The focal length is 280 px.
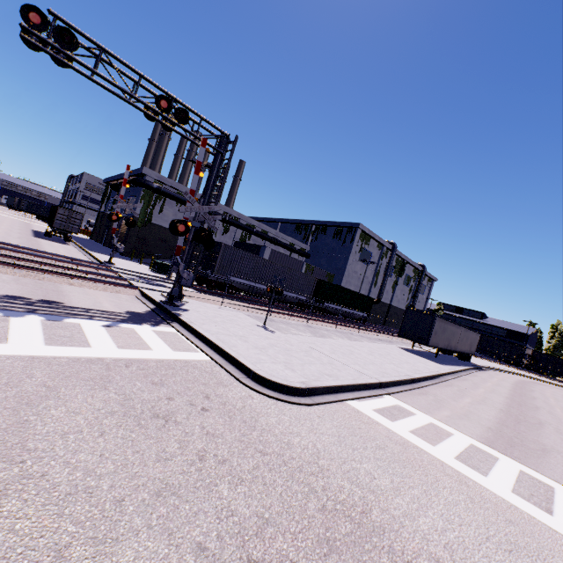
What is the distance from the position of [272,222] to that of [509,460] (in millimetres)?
59382

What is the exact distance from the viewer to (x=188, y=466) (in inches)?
147

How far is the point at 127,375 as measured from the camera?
567 cm

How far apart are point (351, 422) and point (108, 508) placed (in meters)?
5.24

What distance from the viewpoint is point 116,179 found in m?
41.3

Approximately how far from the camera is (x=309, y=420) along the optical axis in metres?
6.10

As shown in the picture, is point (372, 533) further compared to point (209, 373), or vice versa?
point (209, 373)

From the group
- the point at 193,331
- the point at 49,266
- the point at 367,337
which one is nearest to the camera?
the point at 193,331

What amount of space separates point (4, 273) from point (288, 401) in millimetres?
11583

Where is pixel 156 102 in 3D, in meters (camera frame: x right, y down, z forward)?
(-5.11, -7.30, 11.48)

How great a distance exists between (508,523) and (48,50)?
58.6ft

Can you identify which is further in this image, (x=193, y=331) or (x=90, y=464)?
(x=193, y=331)

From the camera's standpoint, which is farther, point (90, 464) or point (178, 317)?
point (178, 317)

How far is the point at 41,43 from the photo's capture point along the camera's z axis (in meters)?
10.1

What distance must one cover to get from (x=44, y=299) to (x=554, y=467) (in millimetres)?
15756

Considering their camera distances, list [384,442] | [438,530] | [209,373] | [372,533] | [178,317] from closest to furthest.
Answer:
[372,533] < [438,530] < [384,442] < [209,373] < [178,317]

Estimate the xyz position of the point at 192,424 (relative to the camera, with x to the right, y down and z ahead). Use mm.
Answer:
(-1484, 2376, 4680)

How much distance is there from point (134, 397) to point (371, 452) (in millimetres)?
4619

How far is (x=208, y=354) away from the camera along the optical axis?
8219 millimetres

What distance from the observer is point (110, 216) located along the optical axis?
2086cm

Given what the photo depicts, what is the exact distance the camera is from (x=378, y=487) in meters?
4.51

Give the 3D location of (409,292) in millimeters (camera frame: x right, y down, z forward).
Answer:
(30407, 2612, 66875)

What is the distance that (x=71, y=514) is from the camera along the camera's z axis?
2.67 metres
